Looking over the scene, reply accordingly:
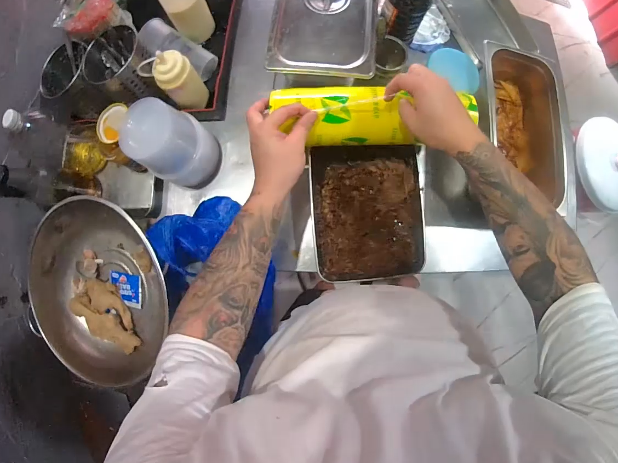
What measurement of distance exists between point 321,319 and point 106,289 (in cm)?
43.6

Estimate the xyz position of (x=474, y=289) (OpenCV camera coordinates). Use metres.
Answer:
(0.731, 0.274, 1.366)

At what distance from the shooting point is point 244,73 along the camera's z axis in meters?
0.637

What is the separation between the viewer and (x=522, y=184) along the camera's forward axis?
0.321 metres

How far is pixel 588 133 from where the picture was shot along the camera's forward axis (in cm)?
63.3

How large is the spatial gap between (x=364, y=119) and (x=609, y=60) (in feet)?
7.260

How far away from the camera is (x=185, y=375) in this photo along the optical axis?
0.300m

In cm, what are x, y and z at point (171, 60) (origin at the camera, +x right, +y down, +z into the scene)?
(-22.5, -25.8, 44.6)

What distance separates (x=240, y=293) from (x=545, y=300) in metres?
0.356

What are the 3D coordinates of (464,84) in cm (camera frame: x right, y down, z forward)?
(27.3, -26.2, 51.0)

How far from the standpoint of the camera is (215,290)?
0.382 meters

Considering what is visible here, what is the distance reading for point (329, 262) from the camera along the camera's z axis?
0.587 meters

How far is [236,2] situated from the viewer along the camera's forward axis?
1.878ft

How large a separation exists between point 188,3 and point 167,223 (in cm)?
39.2

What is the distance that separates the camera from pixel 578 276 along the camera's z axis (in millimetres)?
274

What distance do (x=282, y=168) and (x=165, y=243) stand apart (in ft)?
0.699

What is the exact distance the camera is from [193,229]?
492mm
